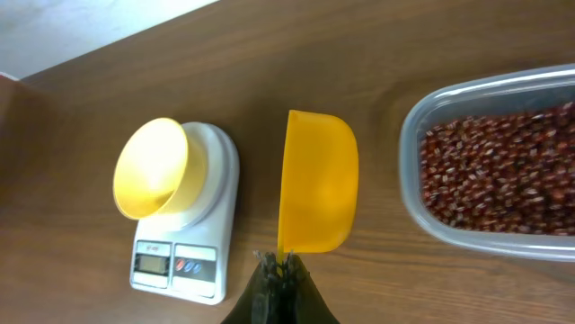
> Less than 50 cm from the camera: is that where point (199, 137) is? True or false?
True.
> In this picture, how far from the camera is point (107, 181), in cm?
50.7 cm.
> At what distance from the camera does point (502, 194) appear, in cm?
21.2 cm.
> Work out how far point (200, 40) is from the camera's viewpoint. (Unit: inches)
20.2 in.
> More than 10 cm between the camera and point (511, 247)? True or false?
True.
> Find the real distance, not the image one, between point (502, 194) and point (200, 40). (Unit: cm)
49.3 cm.
